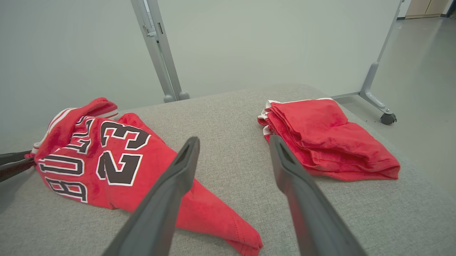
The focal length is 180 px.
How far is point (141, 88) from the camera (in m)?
0.650
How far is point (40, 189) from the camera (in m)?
0.248
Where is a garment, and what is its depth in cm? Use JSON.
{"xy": [335, 148], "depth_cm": 23.2}
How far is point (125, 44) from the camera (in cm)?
54.4
